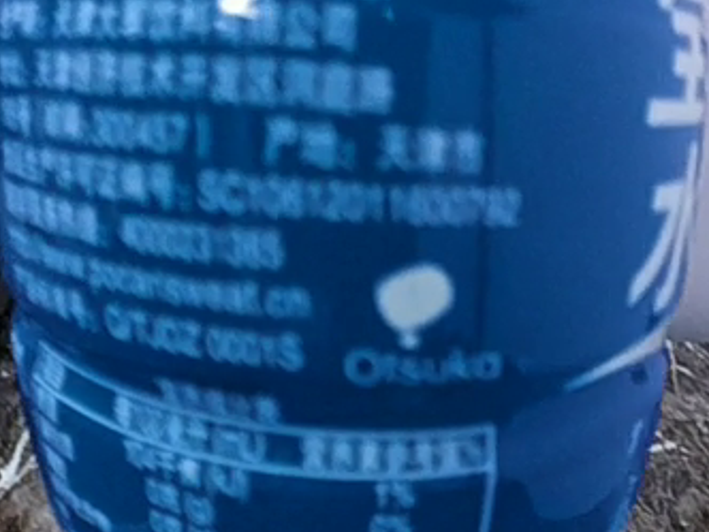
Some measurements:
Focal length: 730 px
The surface at (325, 20) sits 0.042 m from the camera.
Of the surface at (705, 360) and the surface at (67, 415), the camera is closer to the surface at (67, 415).
The photo places the surface at (391, 449) at a depth of 0.050 m.
Looking through the camera, the surface at (436, 186) is about 0.046 m away.
The surface at (509, 218) has a depth from the camera of 0.047 m.
